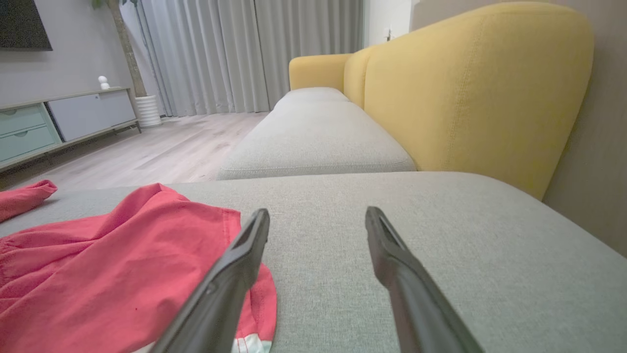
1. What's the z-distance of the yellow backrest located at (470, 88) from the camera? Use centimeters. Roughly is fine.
50 cm
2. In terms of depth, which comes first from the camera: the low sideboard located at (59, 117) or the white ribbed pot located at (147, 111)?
The low sideboard
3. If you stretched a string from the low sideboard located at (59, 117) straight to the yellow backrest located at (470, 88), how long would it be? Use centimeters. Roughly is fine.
269 cm
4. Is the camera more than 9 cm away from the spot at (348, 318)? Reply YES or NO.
YES
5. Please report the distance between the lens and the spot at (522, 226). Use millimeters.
296 mm
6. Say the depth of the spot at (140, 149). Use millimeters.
2134 mm
